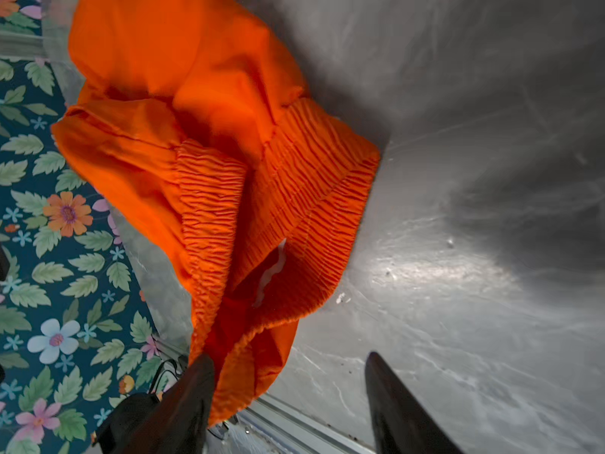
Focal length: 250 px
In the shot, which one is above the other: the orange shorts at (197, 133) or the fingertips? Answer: the orange shorts at (197, 133)
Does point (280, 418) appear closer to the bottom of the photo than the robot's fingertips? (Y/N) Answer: Y
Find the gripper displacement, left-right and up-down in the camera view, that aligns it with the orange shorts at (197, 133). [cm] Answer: 6.1 centimetres to the left; 5.8 centimetres up
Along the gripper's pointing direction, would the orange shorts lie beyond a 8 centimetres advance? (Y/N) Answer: Y
